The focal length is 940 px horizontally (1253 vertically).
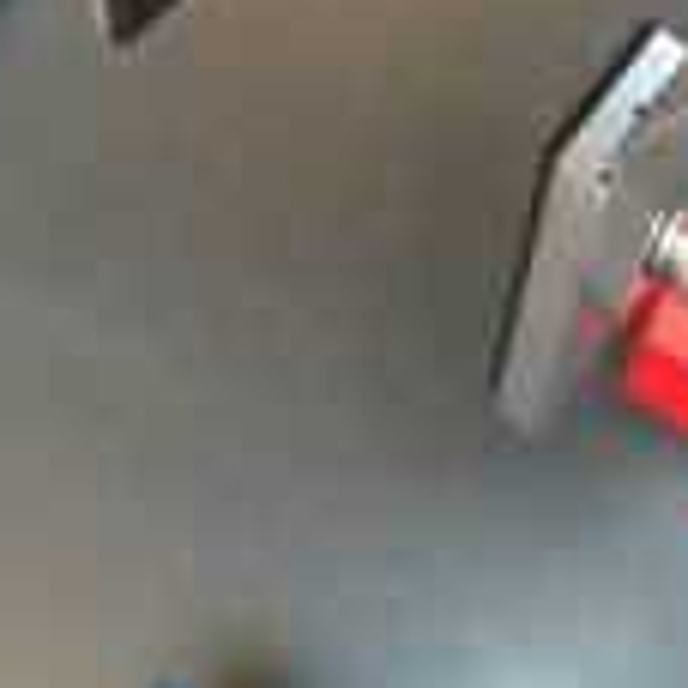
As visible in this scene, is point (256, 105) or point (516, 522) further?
point (256, 105)

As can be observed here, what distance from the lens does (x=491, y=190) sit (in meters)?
0.274

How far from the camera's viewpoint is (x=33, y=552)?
0.278 metres

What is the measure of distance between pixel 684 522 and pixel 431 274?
0.276 ft

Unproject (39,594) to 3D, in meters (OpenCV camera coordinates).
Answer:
(-0.091, 0.056, 0.276)

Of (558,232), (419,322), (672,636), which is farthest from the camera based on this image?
(419,322)

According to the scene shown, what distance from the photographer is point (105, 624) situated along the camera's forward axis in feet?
0.891

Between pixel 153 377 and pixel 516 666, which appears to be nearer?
pixel 516 666

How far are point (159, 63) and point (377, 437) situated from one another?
0.113m

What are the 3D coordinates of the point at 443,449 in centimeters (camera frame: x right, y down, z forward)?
(2.7, 2.2, 26.6)

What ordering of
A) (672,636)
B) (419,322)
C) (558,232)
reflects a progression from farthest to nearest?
(419,322), (672,636), (558,232)

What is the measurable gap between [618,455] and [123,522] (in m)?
0.141

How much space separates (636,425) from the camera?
26.0 centimetres

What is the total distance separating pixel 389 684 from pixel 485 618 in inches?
1.16

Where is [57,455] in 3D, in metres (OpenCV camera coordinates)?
(-0.087, 0.026, 0.281)

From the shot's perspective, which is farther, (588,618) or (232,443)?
(232,443)

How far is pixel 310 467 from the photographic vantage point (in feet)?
0.886

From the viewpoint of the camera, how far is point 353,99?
0.284 metres

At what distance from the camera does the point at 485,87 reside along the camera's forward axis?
279 millimetres

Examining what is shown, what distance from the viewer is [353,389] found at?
0.891 ft

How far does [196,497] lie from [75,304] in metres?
0.060

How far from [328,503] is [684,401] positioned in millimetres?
96

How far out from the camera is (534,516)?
26.0 centimetres
